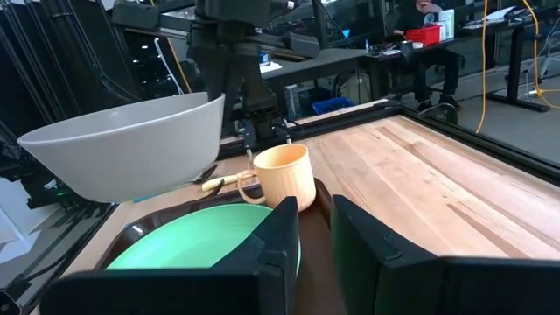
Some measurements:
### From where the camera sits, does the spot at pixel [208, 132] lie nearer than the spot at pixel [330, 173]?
yep

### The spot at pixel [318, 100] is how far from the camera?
approx. 138.5 in

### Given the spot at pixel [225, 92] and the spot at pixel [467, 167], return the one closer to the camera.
the spot at pixel [225, 92]

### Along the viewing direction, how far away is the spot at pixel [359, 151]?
approx. 24.0 in

